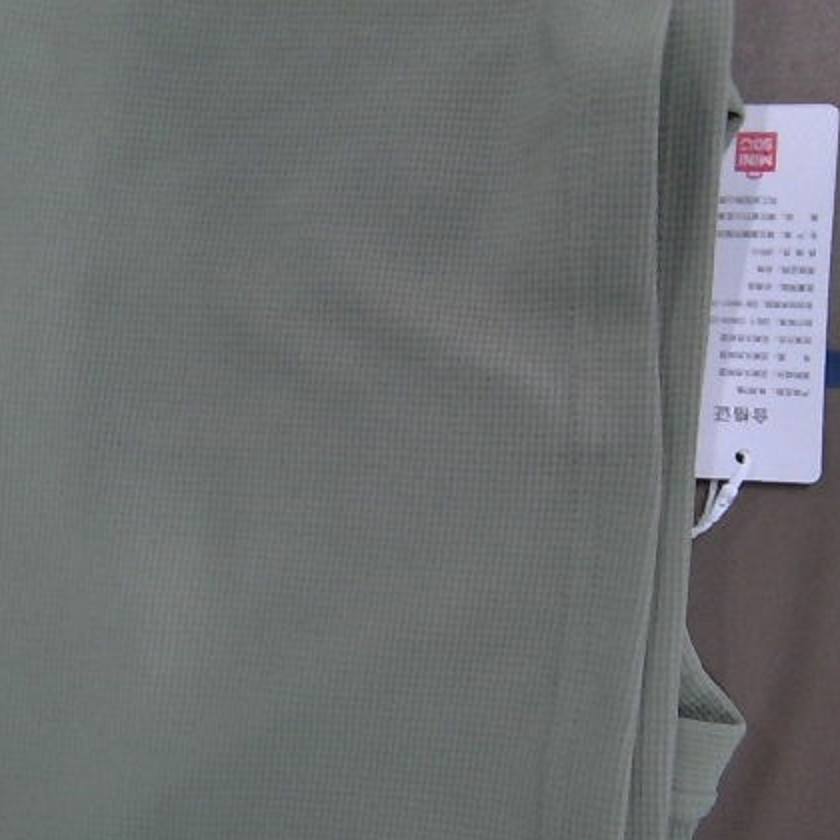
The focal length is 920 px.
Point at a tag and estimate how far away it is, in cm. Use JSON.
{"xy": [767, 331], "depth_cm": 24.7}
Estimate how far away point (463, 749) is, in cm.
24.9
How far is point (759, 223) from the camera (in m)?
0.25
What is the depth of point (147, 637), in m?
0.26
